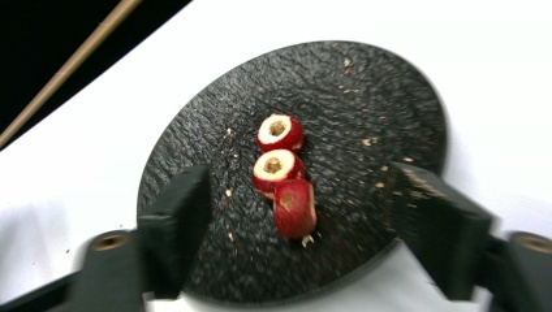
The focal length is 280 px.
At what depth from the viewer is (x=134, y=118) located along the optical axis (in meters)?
0.335

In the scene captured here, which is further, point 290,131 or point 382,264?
point 290,131

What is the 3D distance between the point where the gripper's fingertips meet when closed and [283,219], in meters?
0.037

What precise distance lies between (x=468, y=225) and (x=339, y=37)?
0.245 metres

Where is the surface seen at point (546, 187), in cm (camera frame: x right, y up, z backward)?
(12.9, -1.5, -13.4)

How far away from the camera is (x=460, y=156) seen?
0.159 meters

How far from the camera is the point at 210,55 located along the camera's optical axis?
1.166 feet

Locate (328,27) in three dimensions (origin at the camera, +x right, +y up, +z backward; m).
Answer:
(0.054, 0.131, -0.288)

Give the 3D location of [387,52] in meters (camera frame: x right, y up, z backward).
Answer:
(0.078, 0.072, -0.196)

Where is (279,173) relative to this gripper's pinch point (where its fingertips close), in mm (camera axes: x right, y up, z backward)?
(-7, -4, -49)

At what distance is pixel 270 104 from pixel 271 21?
6.72 inches

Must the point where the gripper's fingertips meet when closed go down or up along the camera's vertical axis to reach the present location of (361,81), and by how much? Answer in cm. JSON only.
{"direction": "up", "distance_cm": 5.9}

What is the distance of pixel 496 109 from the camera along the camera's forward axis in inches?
6.53

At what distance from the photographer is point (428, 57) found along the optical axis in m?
0.211

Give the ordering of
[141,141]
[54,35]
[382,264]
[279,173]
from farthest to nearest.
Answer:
[54,35] > [141,141] > [279,173] > [382,264]

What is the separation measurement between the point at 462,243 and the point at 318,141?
130 millimetres

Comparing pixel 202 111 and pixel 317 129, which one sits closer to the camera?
pixel 317 129

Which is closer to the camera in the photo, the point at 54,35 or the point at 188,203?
the point at 188,203

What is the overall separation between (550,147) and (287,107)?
0.512 ft

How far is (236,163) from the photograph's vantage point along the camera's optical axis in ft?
0.685

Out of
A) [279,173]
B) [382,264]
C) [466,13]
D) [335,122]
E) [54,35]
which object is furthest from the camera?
[54,35]

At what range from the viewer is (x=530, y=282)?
5.2cm

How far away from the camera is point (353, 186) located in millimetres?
158

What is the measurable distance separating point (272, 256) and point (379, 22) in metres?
0.231

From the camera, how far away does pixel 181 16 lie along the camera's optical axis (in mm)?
497

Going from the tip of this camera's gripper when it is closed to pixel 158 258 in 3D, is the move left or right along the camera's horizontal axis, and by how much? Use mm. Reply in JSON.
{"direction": "left", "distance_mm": 36}

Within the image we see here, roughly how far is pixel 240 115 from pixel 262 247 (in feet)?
0.392
